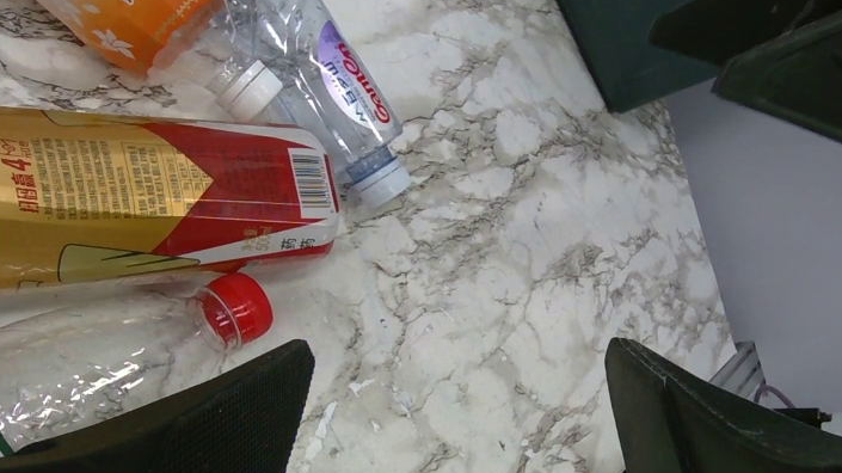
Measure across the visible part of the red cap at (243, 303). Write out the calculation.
Real size ≈ 3.0 cm
Edge pixels: (226, 275), (263, 333)
Size in pixels = √((263 - 226)² + (333 - 275)²) = 69 px
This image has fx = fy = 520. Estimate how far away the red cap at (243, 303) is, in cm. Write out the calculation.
Distance from the camera = focal length · real size / size in pixels = 520 · 3.0 / 69 = 22.6 cm
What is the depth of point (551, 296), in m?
0.47
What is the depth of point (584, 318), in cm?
49.6
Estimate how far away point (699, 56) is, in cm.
25.7
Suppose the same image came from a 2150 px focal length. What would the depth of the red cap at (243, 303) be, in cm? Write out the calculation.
Distance from the camera = focal length · real size / size in pixels = 2150 · 3.0 / 69 = 93.5 cm
